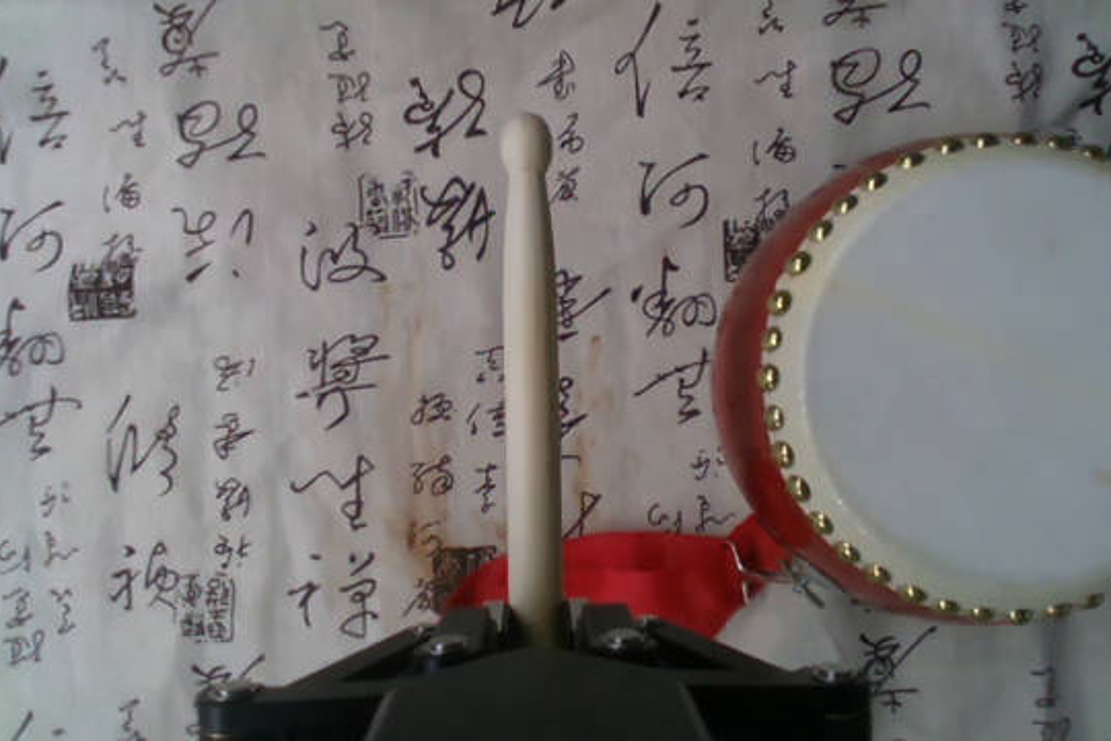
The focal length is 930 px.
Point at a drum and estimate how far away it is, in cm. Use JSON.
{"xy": [978, 371], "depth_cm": 30.7}
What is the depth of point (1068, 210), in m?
0.309
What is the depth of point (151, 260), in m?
0.439
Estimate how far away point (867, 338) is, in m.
0.310
